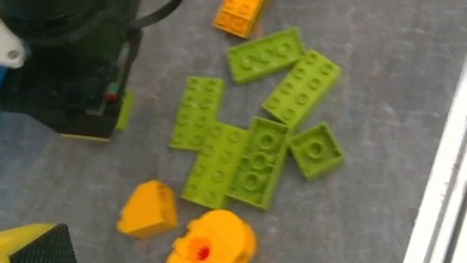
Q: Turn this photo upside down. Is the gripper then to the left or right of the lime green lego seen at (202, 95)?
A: left
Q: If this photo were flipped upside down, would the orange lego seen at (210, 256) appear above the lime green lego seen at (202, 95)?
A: yes
